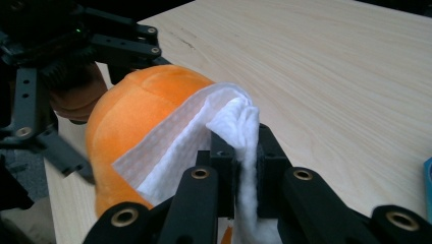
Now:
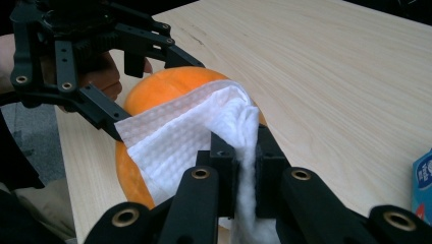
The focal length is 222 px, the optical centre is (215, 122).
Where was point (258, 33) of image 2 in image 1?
[250, 32]
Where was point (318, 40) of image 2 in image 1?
[312, 37]
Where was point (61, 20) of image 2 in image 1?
moved
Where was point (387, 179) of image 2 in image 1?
[397, 182]
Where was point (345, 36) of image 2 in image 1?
[340, 31]
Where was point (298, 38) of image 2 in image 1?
[291, 36]
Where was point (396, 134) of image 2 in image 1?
[402, 132]
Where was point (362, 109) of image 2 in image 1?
[363, 106]
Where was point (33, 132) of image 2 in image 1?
hidden
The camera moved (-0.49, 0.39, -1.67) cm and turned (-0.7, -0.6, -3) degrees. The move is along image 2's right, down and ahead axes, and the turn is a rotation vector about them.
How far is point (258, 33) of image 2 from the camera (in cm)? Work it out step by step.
Same point in image 1: (250, 32)
Lens distortion: small
With the camera's turn undone = (250, 32) rotated by (0.7, 0.6, 3) degrees = (257, 31)
Shift in y = 31 − 33 = -2 px, too small to triangulate
Depth ≈ 41.5 cm
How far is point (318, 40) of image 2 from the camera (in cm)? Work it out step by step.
Same point in image 1: (312, 37)
Lens distortion: small
With the camera's turn undone = (312, 37) rotated by (0.7, 0.6, 3) degrees = (320, 39)
Shift in x = 320 − 318 = 2 px, too small to triangulate
Depth ≈ 38.1 cm
